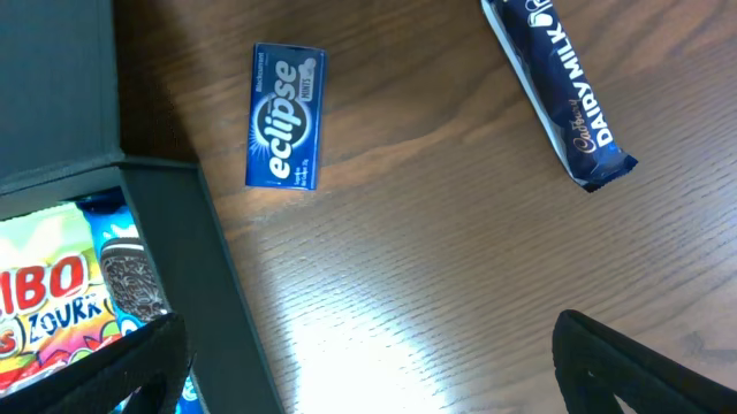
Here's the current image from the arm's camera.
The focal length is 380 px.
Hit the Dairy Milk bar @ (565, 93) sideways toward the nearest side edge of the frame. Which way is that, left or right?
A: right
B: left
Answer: A
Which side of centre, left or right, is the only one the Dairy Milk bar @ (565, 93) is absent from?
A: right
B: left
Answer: B
